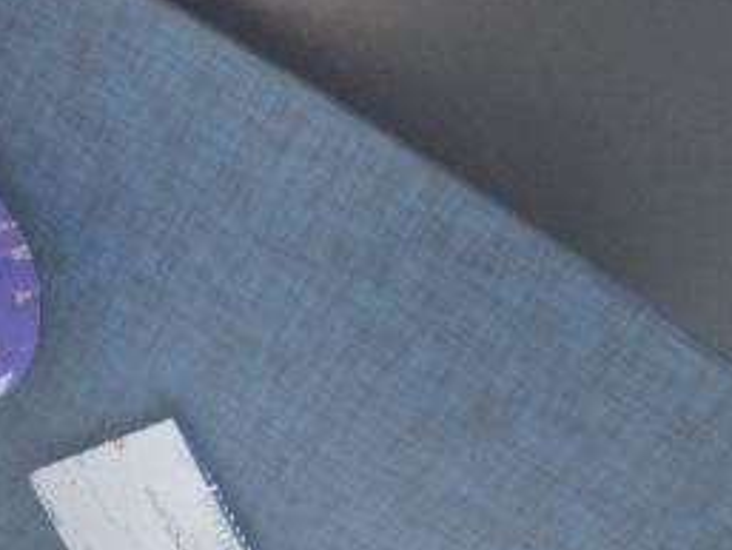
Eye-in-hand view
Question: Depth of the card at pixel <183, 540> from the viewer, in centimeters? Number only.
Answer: 19.7

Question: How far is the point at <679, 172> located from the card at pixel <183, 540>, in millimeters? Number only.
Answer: 701

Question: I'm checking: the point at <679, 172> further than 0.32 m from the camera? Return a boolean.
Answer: True

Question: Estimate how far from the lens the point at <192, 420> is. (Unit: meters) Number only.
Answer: 0.193

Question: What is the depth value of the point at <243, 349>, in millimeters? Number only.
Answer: 188

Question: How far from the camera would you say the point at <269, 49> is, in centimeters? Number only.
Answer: 79.3

